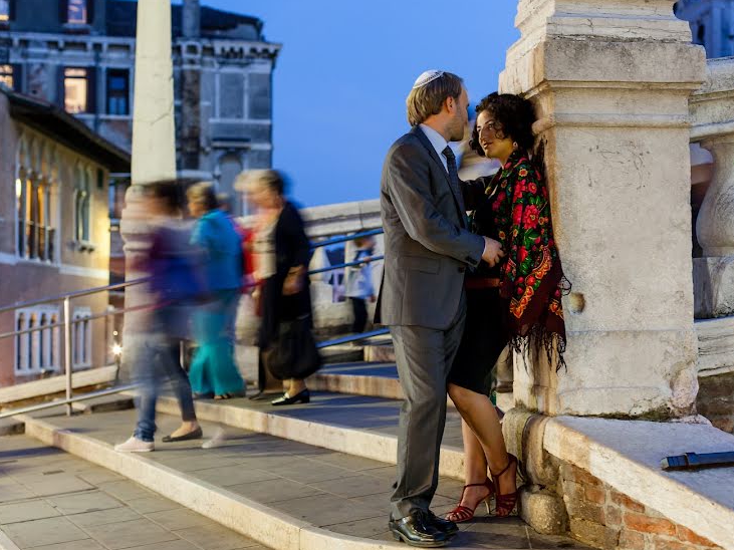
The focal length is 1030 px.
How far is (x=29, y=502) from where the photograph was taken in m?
5.88

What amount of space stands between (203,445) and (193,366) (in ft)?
4.62

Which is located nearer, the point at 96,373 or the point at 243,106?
the point at 96,373

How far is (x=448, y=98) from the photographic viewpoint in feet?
13.7

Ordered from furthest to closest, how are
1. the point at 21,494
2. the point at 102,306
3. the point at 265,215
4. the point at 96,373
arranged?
the point at 102,306
the point at 96,373
the point at 265,215
the point at 21,494

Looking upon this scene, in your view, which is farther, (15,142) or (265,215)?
(15,142)

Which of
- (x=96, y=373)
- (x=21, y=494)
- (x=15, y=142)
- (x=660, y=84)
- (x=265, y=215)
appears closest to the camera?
(x=660, y=84)

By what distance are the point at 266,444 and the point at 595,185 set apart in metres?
3.30

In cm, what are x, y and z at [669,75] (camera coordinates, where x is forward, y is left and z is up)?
(428, -125, 82)

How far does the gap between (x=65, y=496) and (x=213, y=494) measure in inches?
52.5

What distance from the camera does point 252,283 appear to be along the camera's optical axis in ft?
26.8

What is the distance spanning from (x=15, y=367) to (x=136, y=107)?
15.1 metres

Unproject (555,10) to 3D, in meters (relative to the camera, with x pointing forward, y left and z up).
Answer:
(4.28, -0.78, 1.09)

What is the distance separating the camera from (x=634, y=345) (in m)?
4.28

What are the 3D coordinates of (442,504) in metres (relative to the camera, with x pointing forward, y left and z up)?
(4.60, -0.34, -1.02)

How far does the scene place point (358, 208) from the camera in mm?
10503

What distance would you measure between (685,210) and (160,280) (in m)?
3.46

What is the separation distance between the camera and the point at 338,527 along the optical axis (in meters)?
4.31

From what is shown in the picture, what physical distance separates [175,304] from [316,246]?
2.11 meters

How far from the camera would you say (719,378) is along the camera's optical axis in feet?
14.8

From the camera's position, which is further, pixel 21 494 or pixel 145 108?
pixel 145 108

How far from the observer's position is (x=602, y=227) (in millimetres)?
4280

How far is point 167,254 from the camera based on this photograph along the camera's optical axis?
260 inches
